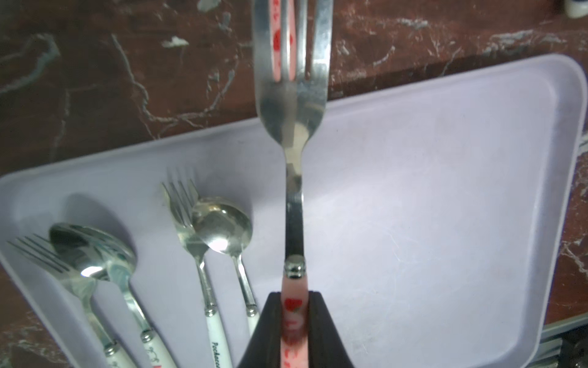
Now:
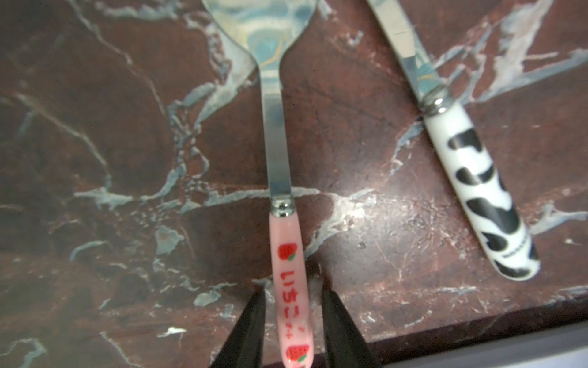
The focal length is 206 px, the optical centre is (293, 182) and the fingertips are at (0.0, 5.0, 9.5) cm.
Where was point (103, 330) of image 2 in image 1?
[115, 32]
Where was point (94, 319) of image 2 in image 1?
[108, 16]
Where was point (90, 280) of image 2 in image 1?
out of view
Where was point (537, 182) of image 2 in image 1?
out of view
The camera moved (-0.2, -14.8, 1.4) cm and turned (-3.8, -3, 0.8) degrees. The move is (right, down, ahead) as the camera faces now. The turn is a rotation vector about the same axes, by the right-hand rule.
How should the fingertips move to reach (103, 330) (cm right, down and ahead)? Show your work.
In image 1: (115, 32)
Lens distortion: small
With the camera's turn undone = (115, 32) rotated by (3.8, 3, -0.8) degrees = (123, 20)
Parallax in y = 20 − 330 = -310 px
Pixels from centre = 20 − 182 = -162 px
Depth = (focal length × move down − pixels from centre × move ahead) ÷ parallax = (206 × (-14.8) − (-162) × 1.4) ÷ (-310) = (-3048.8 − (-226.8)) ÷ (-310) = -2822 ÷ (-310) = 9.1 cm
Right of the camera ≈ -8.4 cm
Down from the camera ≈ 6.1 cm
Offset = (right, down, depth) − fingertips = (-8.4, 6.1, 9.1) − (0.0, 5.0, 9.5) = (-8.4, 1.1, -0.4) cm
Would the fingertips close on that exact spot? no
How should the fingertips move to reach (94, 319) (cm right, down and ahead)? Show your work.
In image 1: (108, 16)
Lens distortion: small
With the camera's turn undone = (108, 16) rotated by (3.8, 3, -0.8) degrees = (115, 3)
Parallax in y = 3 − 319 = -316 px
Pixels from centre = 3 − 182 = -179 px
Depth = (focal length × move down − pixels from centre × move ahead) ÷ parallax = (206 × (-14.8) − (-179) × 1.4) ÷ (-316) = (-3048.8 − (-250.6)) ÷ (-316) = -2798.2 ÷ (-316) = 8.9 cm
Right of the camera ≈ -8.6 cm
Down from the camera ≈ 5.5 cm
Offset = (right, down, depth) − fingertips = (-8.6, 5.5, 8.9) − (0.0, 5.0, 9.5) = (-8.6, 0.5, -0.6) cm
Would the fingertips close on that exact spot? no
